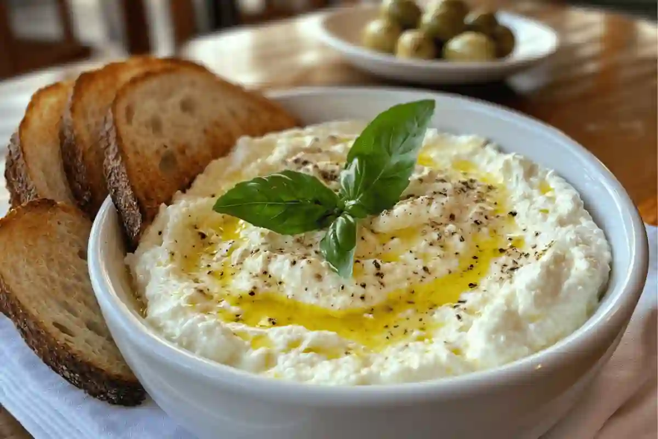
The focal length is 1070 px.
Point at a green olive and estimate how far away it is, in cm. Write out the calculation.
Position in the image: (470, 48)
Opposite edges: (443, 49), (494, 46)
Apparent size = √((494 - 443)² + (49 - 46)²) = 51 px
True size ≈ 2.5 cm
Depth = focal length × true size / apparent size = 1070 × 2.5 / 51 = 52.5 cm
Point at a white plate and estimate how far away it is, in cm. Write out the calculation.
Position in the image: (435, 69)
Opposite edges: (321, 38), (554, 52)
Apparent size = √((554 - 321)² + (52 - 38)²) = 233 px
True size ≈ 11.4 cm
Depth = focal length × true size / apparent size = 1070 × 11.4 / 233 = 52.4 cm
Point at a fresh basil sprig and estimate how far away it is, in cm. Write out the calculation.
Position in the image: (357, 187)
Opposite edges: (259, 226), (432, 114)
Apparent size = √((432 - 259)² + (226 - 114)²) = 206 px
True size ≈ 6.8 cm
Depth = focal length × true size / apparent size = 1070 × 6.8 / 206 = 35.3 cm
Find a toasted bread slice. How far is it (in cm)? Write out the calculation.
Position in the image: (175, 136)
Opposite edges: (108, 184), (244, 90)
Apparent size = √((244 - 108)² + (184 - 90)²) = 165 px
True size ≈ 6.2 cm
Depth = focal length × true size / apparent size = 1070 × 6.2 / 165 = 40.2 cm
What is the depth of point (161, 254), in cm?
34.6
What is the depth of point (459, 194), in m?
0.365
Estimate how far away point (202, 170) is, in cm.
40.4
